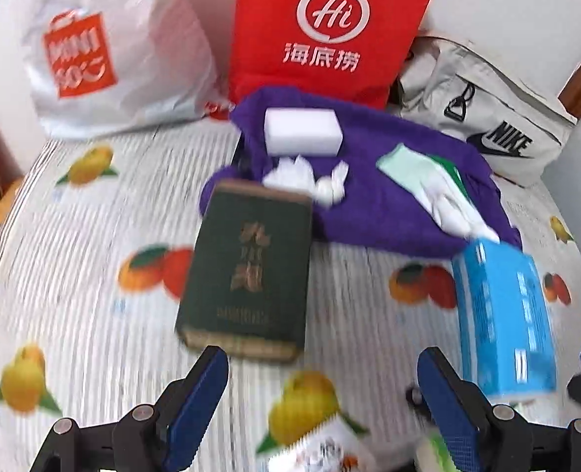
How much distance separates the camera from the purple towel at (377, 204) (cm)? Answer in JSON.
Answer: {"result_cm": 31.5}
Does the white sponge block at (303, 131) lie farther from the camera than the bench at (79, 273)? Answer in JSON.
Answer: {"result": true}
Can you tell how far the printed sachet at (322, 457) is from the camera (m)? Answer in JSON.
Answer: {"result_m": 0.170}
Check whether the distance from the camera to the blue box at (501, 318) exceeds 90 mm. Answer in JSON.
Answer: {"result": true}
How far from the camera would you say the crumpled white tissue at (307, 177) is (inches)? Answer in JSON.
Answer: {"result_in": 11.4}
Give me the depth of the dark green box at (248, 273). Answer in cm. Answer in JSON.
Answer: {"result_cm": 18.8}
